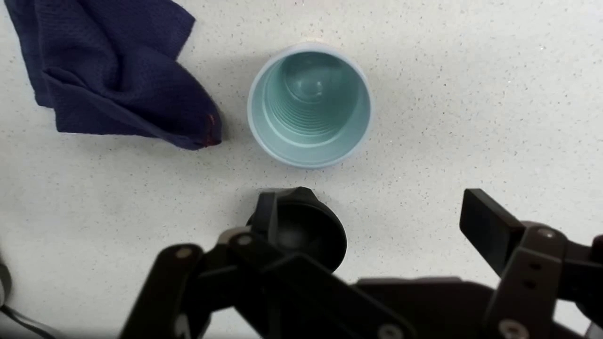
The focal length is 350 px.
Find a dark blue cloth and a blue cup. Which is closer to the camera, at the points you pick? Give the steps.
Dark blue cloth: pixel (101, 45), depth ≈ 33.6 cm
Blue cup: pixel (311, 97), depth ≈ 37.0 cm
Comparison: 33.6 < 37.0
Closer to the camera: dark blue cloth
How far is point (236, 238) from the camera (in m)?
0.116
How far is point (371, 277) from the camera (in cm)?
50.5
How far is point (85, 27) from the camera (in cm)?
32.4
